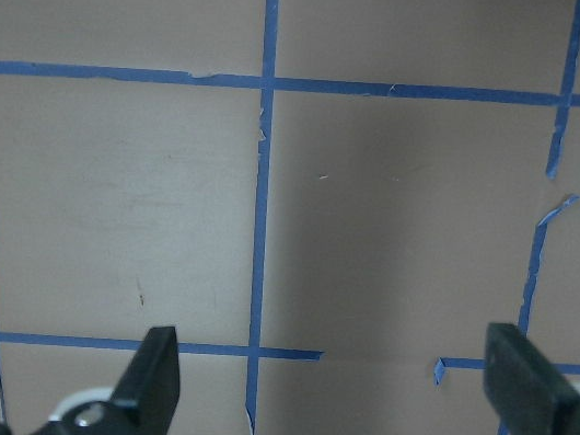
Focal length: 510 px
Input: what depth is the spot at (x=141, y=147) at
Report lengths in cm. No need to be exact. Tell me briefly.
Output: The estimated depth of the spot at (x=141, y=147) from the camera is 42 cm.
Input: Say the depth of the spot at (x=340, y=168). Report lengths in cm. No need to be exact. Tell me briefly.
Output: The camera sees the spot at (x=340, y=168) at a depth of 43 cm.
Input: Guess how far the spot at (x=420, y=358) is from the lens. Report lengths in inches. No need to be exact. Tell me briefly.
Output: The range from the camera to the spot at (x=420, y=358) is 18 in.
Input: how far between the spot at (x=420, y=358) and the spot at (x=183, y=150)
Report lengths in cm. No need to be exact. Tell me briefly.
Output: The straight-line distance between the spot at (x=420, y=358) and the spot at (x=183, y=150) is 28 cm.
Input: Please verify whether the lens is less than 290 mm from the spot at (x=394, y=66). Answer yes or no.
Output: no
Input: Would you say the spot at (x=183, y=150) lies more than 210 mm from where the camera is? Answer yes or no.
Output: yes
